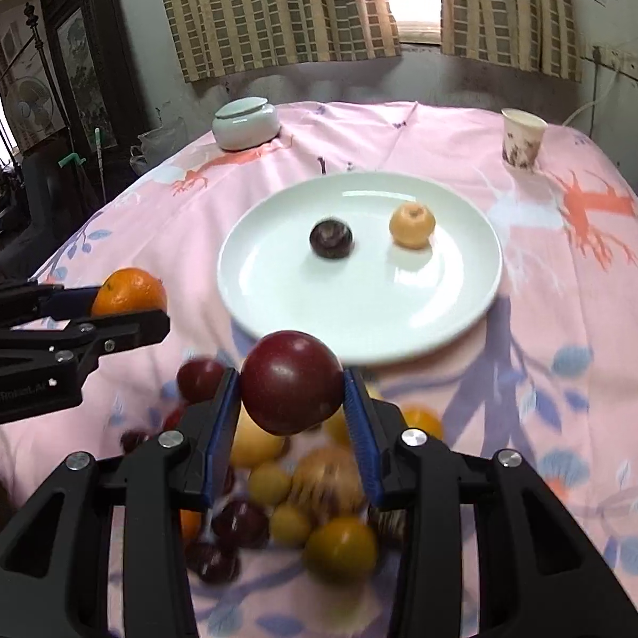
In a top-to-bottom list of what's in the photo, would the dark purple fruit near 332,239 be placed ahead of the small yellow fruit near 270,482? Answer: yes
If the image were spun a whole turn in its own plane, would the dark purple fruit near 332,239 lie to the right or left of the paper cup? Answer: left
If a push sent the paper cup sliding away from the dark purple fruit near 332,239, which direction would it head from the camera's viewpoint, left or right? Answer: right
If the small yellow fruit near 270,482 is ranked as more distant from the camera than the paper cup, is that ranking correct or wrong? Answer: wrong
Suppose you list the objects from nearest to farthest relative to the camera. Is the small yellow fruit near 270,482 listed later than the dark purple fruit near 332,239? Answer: no
